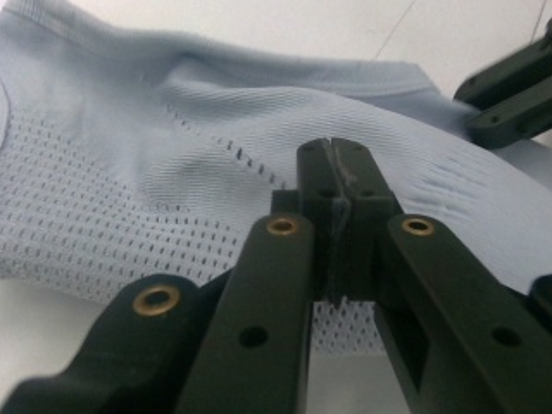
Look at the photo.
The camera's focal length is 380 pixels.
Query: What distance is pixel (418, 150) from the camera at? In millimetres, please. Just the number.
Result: 128
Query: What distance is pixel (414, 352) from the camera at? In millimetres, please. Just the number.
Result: 72
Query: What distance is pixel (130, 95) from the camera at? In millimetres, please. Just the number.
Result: 155
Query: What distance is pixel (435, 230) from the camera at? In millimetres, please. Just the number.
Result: 78
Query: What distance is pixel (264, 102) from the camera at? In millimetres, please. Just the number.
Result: 141
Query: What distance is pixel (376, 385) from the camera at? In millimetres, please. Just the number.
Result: 148
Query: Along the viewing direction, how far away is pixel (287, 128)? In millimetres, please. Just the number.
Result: 133
